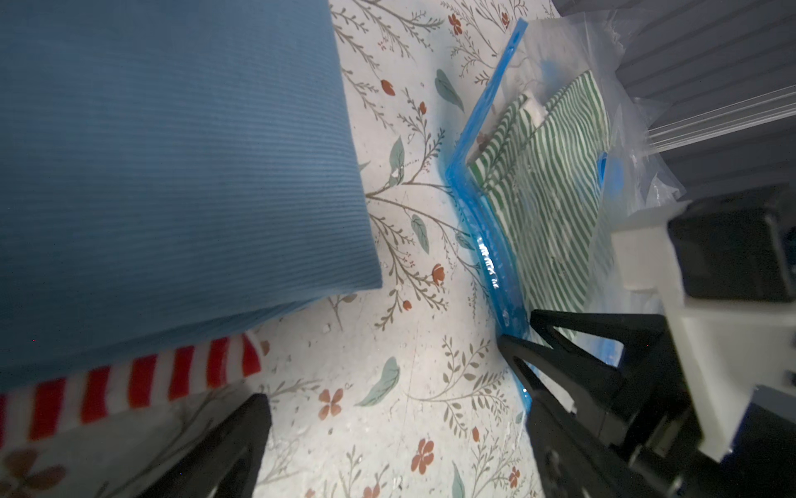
Next target the blue ribbed garment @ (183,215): what gripper-frame move gets the fingertips there? Report lengths in mm.
left: 47 mm; up: 66 mm; back: 4 mm
